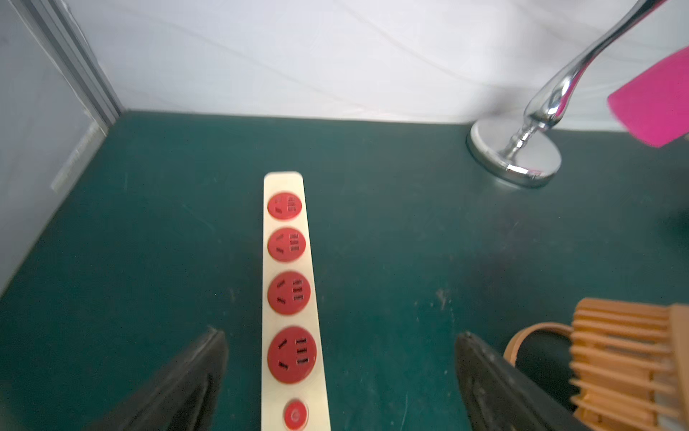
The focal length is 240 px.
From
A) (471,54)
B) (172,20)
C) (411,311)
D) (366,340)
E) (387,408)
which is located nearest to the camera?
(387,408)

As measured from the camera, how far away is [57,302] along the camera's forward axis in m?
0.203

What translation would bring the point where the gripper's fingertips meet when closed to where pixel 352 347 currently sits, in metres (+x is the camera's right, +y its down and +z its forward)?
(0.010, 0.063, 0.116)

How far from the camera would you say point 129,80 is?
32.6 cm

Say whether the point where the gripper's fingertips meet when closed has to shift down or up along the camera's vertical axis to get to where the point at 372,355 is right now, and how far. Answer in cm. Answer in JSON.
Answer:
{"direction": "down", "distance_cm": 6.8}

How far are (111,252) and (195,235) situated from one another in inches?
2.87

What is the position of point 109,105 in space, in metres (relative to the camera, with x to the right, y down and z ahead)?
(-0.327, -0.137, 0.338)

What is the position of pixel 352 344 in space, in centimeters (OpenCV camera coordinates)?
(1.0, 11.2, 21.2)

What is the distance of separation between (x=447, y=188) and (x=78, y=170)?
465 millimetres

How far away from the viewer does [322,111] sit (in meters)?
0.408

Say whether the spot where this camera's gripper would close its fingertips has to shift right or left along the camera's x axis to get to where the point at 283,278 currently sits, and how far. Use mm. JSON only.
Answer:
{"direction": "left", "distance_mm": 49}

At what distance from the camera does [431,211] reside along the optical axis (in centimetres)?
31.3

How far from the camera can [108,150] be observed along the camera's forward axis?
30.8 cm

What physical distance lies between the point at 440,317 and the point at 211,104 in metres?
0.406

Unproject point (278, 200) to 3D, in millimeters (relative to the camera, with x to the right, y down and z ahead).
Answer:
(-65, -8, 248)

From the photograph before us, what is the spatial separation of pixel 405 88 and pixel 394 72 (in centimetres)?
3.4

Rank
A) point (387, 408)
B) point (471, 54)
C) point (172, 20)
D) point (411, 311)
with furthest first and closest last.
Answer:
point (471, 54) > point (172, 20) > point (411, 311) > point (387, 408)

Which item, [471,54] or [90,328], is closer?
[90,328]

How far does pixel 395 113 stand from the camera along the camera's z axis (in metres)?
0.435

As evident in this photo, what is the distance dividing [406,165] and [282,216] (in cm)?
20.7

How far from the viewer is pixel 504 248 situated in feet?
0.959

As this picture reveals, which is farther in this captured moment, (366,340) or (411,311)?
(411,311)

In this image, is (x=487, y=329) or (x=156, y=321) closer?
(x=156, y=321)

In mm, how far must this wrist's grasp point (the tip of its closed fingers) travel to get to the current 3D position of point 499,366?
53

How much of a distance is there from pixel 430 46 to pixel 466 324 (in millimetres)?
362

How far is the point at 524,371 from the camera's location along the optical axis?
21.6 cm

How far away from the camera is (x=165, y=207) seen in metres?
0.268
